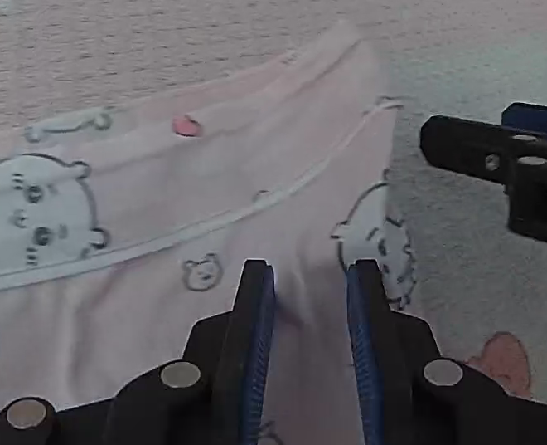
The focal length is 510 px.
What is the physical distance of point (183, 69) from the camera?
0.578 ft

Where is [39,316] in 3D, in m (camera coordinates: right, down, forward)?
(-0.063, 0.027, 0.126)

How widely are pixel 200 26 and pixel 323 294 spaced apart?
11.0cm

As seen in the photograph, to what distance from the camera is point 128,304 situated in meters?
0.14

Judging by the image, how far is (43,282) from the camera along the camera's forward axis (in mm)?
129

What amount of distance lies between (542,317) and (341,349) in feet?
0.34

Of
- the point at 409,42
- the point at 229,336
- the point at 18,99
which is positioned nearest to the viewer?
the point at 229,336

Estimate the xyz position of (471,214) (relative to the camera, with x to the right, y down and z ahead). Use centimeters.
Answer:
(8.2, -0.2, 20.1)

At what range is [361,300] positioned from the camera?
0.370 feet

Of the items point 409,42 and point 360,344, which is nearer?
point 360,344

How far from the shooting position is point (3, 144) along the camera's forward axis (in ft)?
0.46

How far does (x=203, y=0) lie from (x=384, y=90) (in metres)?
0.08

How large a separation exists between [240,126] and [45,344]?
93mm

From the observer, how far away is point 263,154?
0.545 feet

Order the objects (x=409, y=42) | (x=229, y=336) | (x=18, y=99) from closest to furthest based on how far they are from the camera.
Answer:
(x=229, y=336), (x=18, y=99), (x=409, y=42)

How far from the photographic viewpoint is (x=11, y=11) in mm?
156

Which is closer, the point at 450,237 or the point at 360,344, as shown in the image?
the point at 360,344

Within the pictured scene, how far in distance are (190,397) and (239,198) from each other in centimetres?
8.3

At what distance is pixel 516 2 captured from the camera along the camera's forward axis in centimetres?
26.9

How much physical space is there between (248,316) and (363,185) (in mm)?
82

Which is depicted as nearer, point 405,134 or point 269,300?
point 269,300

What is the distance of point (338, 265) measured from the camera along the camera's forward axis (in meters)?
0.16

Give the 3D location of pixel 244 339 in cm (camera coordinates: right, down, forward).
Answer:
(-0.6, 2.3, 9.8)
